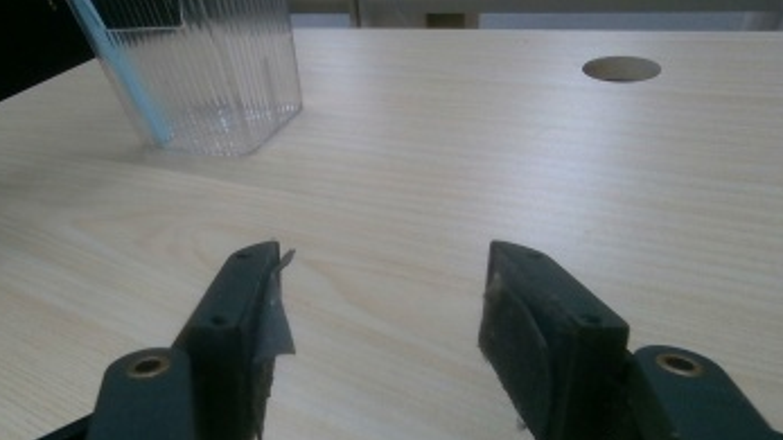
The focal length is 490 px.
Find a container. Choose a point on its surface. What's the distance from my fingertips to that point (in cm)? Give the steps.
Where the fingertips would meet: at (378, 283), depth ≈ 11.2 cm
Container: at (226, 77), depth ≈ 28.8 cm
Ahead = object depth − fingertip depth = 28.8 − 11.2 = 17.6 cm
Right of the fingertips ≈ -7.5 cm
Down from the fingertips ≈ -10.8 cm
Distance = √(ahead² + right² + down²) = √(17.6² + (-7.5)² + (-10.8)²) = 22.0 cm
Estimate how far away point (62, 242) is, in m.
0.279
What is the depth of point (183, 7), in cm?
26.6
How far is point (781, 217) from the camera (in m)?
0.212
